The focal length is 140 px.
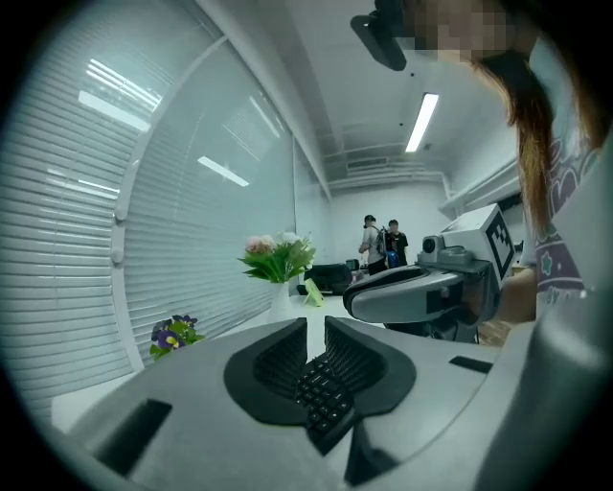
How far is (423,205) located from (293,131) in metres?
3.583

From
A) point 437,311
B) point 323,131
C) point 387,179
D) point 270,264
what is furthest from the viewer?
point 387,179

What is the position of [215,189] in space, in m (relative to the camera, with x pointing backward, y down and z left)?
(-0.510, -0.228, 0.384)

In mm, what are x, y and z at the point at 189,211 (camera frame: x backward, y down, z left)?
(-402, -114, 406)

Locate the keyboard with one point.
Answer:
(323, 395)

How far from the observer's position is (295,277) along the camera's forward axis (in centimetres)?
111.6

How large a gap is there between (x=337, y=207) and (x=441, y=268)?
12.077 ft

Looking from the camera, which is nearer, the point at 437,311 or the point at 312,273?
the point at 437,311

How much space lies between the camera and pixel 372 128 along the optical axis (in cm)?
223.7

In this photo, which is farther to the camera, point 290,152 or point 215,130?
point 290,152

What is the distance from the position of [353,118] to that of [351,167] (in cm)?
124.7

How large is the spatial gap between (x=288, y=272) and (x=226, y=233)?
35.5 centimetres

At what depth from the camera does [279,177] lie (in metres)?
1.057

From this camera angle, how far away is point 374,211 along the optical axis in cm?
337.4

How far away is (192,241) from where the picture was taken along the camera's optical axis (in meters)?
0.411

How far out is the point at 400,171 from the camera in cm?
293.2

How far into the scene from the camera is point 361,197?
3521 millimetres

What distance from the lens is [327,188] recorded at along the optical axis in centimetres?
302.2
